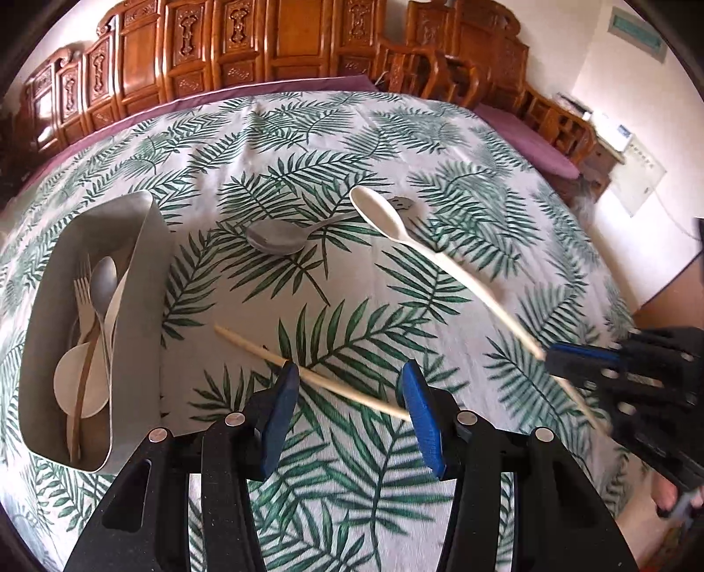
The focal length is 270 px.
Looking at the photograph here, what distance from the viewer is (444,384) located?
0.554 feet

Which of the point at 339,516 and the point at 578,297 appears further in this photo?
the point at 578,297

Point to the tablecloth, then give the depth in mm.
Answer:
(352, 308), 191 mm

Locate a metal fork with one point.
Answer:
(81, 281)

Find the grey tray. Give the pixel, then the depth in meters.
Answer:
[132,334], 0.120 meters

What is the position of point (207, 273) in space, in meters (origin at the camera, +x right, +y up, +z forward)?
(-0.112, 0.020, 0.190)

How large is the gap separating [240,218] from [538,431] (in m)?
0.256

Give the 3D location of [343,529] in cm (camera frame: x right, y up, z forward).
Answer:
(-0.5, -13.4, 11.5)

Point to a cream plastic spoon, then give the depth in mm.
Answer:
(386, 216), 232 mm

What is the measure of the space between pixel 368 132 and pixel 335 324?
303 mm

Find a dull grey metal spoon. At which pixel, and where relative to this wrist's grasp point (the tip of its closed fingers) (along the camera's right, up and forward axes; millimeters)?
(276, 237), offset (-58, 83, 72)

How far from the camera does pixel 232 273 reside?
0.636 ft

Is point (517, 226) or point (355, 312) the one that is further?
point (517, 226)

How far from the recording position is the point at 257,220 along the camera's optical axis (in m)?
0.224

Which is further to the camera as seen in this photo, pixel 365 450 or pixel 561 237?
pixel 561 237

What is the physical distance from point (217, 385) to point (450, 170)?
1.143 feet

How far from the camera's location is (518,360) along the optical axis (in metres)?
0.184

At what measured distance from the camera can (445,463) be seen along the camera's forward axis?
0.211ft

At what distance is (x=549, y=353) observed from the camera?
0.134 meters

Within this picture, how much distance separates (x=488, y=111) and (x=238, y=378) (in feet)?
4.171

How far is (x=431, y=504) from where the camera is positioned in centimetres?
12.7

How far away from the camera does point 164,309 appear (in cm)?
17.1
